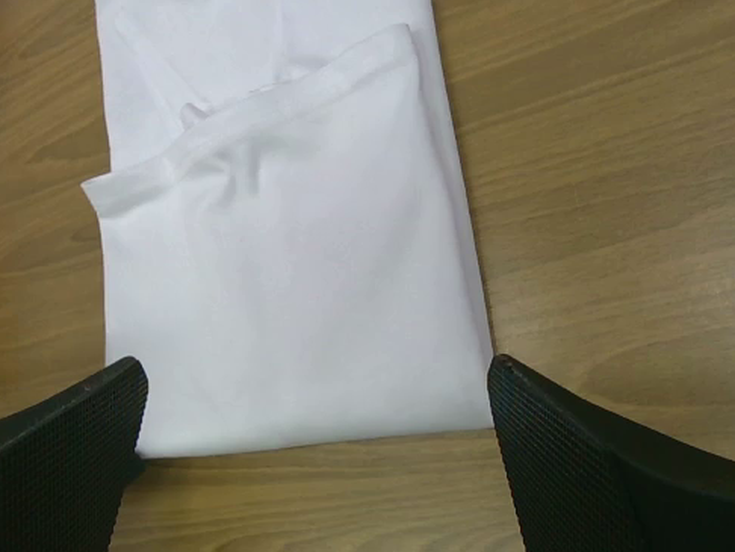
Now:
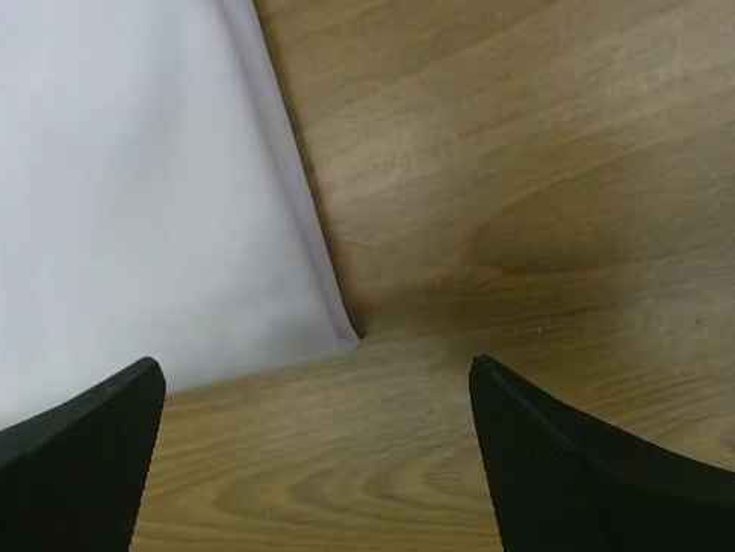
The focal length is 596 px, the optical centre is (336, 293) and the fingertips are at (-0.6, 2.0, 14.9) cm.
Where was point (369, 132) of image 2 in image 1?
[523, 292]
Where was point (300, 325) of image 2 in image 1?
[468, 402]
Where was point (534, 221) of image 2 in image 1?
[634, 367]
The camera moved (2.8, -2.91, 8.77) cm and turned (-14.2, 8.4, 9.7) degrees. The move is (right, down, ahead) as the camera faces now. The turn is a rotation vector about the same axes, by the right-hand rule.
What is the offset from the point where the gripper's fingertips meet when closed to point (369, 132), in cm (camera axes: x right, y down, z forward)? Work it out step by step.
In image 1: (523, 292)
Lens distortion: small
Corrected for the turn = (523, 292) rotated by (14.2, -8.4, -9.7) degrees = (420, 119)
Parallax in x = 420 − 369 = 51 px
Pixels from centre = 420 − 336 = 84 px
Depth = (focal length × move right − pixels from centre × move ahead) ÷ parallax = (596 × 2.8 − 84 × 8.77) ÷ 51 = (1668.8 − 736.68) ÷ 51 = 932.12 ÷ 51 = 18.3 cm
Right of the camera = (x − centre x) × depth ÷ focal length = (369 − 336) × 18.3 ÷ 596 = 1.0 cm
Down from the camera = (y − centre y) × depth ÷ focal length = (132 − 293) × 18.3 ÷ 596 = -4.9 cm
From the fingertips = (right, down, depth) − fingertips = (1.0, -4.9, 18.3) − (-0.6, 2.0, 14.9) = (1.6, -6.9, 3.4) cm
Would the fingertips close on that exact spot? no
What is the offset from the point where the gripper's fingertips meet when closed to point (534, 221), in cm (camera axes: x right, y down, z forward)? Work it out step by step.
In image 1: (634, 367)
Lens distortion: small
Corrected for the turn = (634, 367) rotated by (14.2, -8.4, -9.7) degrees = (529, 177)
Parallax in y = 177 − 221 = -44 px
Pixels from centre = 177 − 293 = -116 px
Depth = (focal length × move down − pixels from centre × move ahead) ÷ parallax = (596 × (-2.91) − (-116) × 8.77) ÷ (-44) = (-1734.36 − (-1017.32)) ÷ (-44) = -717.04 ÷ (-44) = 16.3 cm
Right of the camera = (x − centre x) × depth ÷ focal length = (534 − 336) × 16.3 ÷ 596 = 5.4 cm
Down from the camera = (y − centre y) × depth ÷ focal length = (221 − 293) × 16.3 ÷ 596 = -2.0 cm
From the fingertips = (right, down, depth) − fingertips = (5.4, -2.0, 16.3) − (-0.6, 2.0, 14.9) = (6.0, -4.0, 1.4) cm
Would the fingertips close on that exact spot? no
